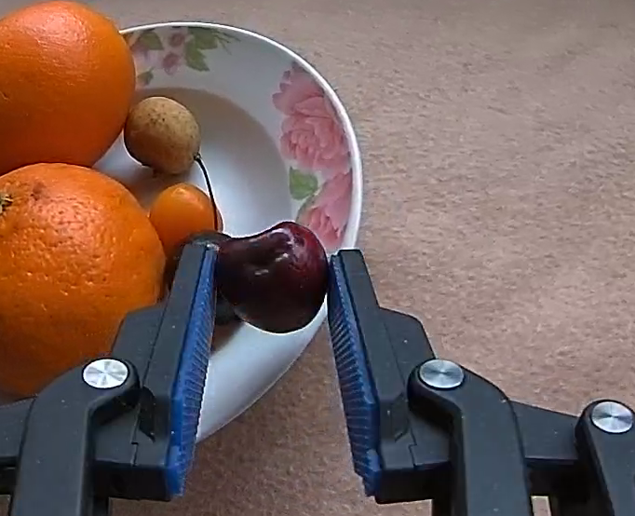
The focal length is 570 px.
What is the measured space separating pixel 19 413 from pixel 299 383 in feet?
0.327

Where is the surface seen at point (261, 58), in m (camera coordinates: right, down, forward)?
(-0.020, -0.073, 0.200)

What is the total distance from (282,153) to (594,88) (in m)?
0.129

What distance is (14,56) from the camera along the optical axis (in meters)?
0.156

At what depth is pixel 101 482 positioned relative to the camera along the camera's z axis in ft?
0.233

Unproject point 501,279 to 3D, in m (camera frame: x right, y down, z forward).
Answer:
(0.058, 0.009, 0.175)

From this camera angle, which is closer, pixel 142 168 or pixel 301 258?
pixel 301 258

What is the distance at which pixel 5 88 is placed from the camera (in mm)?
156

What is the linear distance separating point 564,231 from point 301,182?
0.293ft

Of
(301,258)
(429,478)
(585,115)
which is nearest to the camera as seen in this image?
(429,478)

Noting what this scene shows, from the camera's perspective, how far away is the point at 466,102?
0.700 feet

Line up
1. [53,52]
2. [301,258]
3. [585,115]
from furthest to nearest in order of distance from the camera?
[585,115], [53,52], [301,258]

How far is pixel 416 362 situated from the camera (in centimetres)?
9.2

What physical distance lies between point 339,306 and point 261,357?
4.6cm

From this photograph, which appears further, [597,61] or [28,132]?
[597,61]

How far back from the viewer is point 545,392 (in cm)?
15.5

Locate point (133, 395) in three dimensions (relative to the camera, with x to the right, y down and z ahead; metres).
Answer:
(-0.026, 0.021, 0.080)

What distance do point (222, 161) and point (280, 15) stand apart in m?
0.100

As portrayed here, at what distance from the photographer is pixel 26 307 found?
130mm

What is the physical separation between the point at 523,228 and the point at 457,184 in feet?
0.094

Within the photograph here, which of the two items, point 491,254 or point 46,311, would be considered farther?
point 491,254

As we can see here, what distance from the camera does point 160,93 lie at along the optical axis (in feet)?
0.712

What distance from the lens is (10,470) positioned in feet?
0.226
